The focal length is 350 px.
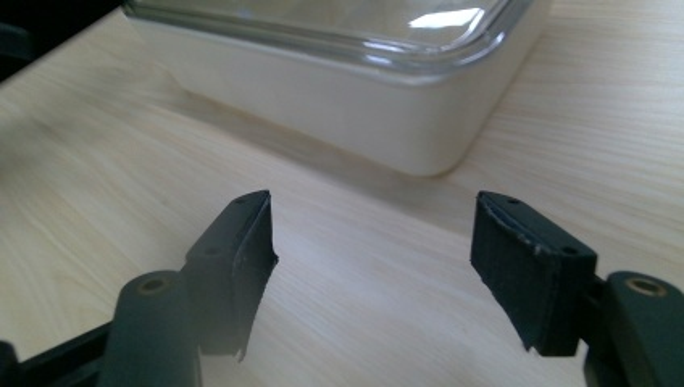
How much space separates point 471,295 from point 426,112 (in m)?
0.088

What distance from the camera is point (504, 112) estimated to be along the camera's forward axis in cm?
22.7

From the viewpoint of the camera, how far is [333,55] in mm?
162

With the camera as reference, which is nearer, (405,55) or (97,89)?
(405,55)

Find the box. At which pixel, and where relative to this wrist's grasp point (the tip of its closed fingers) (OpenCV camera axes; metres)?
[420, 121], offset (0.028, -0.040, 0.053)

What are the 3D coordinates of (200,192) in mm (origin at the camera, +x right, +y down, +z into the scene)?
(-100, 0, 249)

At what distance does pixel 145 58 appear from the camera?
0.402 m

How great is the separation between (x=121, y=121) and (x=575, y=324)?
0.379 m

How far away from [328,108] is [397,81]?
0.061m

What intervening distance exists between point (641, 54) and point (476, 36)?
0.552 ft

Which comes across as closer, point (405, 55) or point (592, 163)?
point (405, 55)

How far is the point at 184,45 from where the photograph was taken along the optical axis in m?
0.248

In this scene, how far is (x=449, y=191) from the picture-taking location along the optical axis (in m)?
0.201

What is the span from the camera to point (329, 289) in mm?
183

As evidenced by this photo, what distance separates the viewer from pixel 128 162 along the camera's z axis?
292mm

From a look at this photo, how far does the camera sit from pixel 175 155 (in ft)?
0.921

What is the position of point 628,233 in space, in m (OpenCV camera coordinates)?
(0.136, 0.019, 0.165)

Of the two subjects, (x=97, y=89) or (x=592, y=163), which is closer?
(x=592, y=163)
